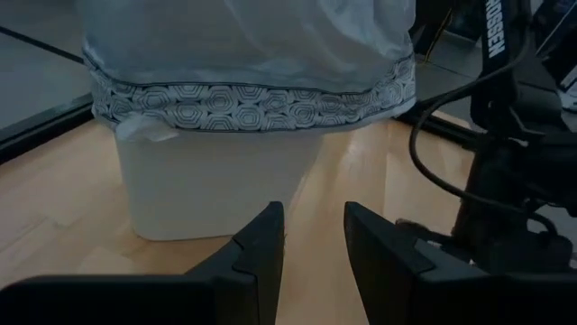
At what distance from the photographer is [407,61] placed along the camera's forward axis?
0.27 metres

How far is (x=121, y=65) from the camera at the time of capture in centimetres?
17.0

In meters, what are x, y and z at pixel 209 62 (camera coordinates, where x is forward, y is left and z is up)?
(0.187, 0.052, 0.066)

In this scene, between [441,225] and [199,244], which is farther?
[441,225]

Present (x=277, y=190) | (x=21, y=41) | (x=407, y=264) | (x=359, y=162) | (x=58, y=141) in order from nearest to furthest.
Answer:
(x=407, y=264), (x=277, y=190), (x=58, y=141), (x=359, y=162), (x=21, y=41)

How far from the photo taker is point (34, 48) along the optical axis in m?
1.91

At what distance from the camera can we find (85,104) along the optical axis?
1.407 ft

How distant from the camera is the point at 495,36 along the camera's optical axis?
34.1 centimetres

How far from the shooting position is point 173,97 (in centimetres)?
18.8

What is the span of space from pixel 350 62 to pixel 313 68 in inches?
1.17

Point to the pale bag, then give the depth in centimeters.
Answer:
(243,41), 18.2 centimeters

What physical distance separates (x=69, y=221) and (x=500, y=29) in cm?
53.2

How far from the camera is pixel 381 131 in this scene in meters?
0.67

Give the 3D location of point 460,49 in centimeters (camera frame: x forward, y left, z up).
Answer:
(527.5, -309.9, 211.0)

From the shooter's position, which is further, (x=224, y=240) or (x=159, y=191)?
(x=224, y=240)

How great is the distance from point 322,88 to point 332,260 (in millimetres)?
229

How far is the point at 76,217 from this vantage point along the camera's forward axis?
32.0 cm

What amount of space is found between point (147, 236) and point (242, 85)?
21.4cm
